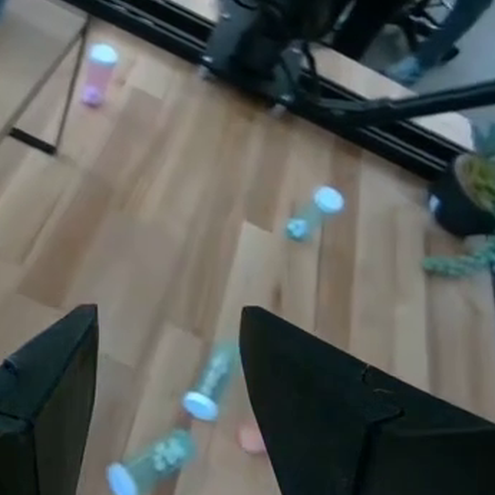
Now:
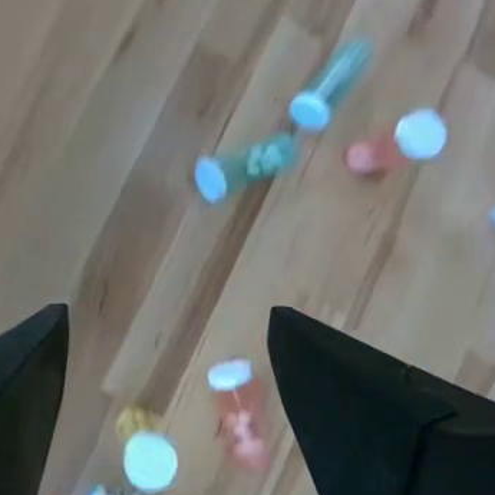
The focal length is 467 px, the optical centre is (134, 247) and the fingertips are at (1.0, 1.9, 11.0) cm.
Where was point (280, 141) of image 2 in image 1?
[179, 436]
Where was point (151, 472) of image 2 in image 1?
out of view
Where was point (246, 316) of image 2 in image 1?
out of view
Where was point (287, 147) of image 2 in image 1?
[186, 439]
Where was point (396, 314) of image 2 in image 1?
out of view
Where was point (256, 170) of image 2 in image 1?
[162, 465]
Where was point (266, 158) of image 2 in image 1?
[170, 452]
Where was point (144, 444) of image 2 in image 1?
out of view
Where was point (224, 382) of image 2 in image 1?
out of view
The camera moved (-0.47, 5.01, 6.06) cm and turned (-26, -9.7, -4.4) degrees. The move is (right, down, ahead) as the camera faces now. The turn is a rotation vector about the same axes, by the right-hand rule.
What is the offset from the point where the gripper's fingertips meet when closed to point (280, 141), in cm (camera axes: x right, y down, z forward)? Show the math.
Match in image 1: (179, 436)
Lens distortion: small
Corrected for the turn = (179, 436) rotated by (26, 9.7, 4.4) degrees = (250, 222)
Parallax in y = 222 − 141 = 81 px
Pixels from centre = 222 − 247 = -25 px
Depth = (focal length × move down − pixels from centre × move ahead) / parallax = (467 × 5.01 − (-25) × 6.06) / 81 = (2339.67 − (-151.5)) / 81 = 2491.17 / 81 = 30.8 cm
Right of the camera = (x − centre x) × depth / focal length = (280 − 134) × 30.8 / 467 = 9.6 cm
Down from the camera = (y − centre y) × depth / focal length = (141 − 247) × 30.8 / 467 = -7.0 cm
Offset = (right, down, depth) − fingertips = (9.6, -7.0, 30.8) − (1.0, 1.9, 11.0) = (8.6, -8.9, 19.8) cm
If I closed now, would that point be between the fingertips? no
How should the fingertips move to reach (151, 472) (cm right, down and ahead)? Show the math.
Match in image 1: out of view, so can't triangulate
Depth ≈ 22.9 cm
Right of the camera = (x − centre x) × depth / focal length = (151 − 134) × 22.9 / 467 = 0.8 cm
Down from the camera = (y − centre y) × depth / focal length = (472 − 247) × 22.9 / 467 = 11.0 cm
Offset = (right, down, depth) − fingertips = (0.8, 11.0, 22.9) − (1.0, 1.9, 11.0) = (-0.2, 9.1, 11.9) cm
If I closed now, would that point be between the fingertips? no
